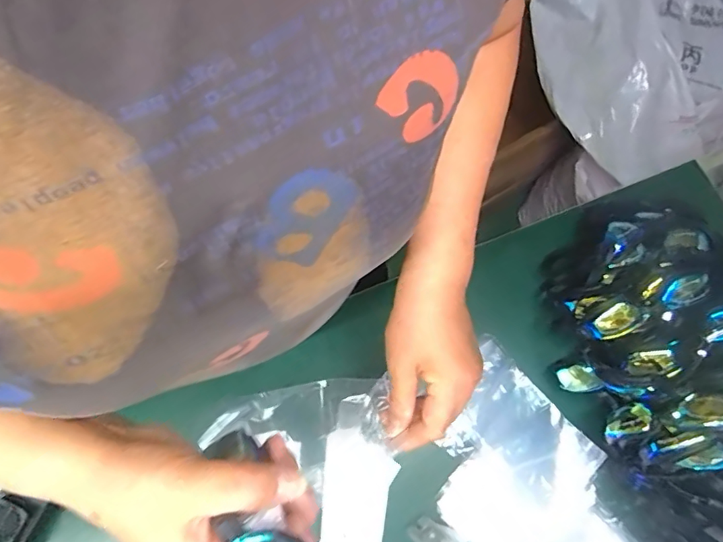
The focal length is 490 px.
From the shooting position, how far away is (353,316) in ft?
2.189

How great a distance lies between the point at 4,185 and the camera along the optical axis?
0.147 metres

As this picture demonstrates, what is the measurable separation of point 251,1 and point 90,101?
56 millimetres

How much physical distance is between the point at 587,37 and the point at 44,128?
1080mm

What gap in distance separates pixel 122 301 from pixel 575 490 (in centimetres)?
57.5

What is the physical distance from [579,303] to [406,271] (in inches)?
11.32

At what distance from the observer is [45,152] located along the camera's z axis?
14.4 centimetres

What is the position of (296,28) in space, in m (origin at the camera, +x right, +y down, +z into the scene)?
(-0.021, -0.079, 0.161)

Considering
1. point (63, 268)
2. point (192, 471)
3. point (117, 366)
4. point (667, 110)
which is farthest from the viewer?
point (667, 110)

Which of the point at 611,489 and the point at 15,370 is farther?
the point at 611,489

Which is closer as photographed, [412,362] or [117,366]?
[117,366]

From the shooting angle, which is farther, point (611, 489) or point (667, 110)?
point (667, 110)

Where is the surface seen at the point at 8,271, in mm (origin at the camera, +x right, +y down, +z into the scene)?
(-119, 0, 167)

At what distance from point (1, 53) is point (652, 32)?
1.094m

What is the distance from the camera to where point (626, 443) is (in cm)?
52.1

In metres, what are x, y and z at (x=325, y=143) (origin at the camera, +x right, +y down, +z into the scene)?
(-0.014, -0.051, 0.195)

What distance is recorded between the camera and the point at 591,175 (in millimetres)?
1080

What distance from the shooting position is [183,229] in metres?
0.188

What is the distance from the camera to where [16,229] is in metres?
0.158

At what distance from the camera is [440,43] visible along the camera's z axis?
0.630ft

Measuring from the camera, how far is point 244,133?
174mm

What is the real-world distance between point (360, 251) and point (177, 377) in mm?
121

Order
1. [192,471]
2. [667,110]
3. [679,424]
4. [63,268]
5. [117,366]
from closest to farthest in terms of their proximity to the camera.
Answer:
1. [63,268]
2. [117,366]
3. [192,471]
4. [679,424]
5. [667,110]
